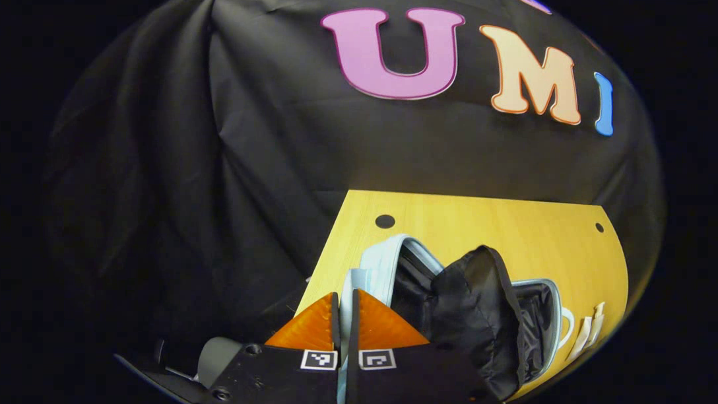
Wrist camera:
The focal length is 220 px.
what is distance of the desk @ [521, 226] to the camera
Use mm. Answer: 471
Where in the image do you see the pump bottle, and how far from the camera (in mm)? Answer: Pump bottle not found.
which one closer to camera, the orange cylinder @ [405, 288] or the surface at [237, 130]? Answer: No orange cylinder in view.
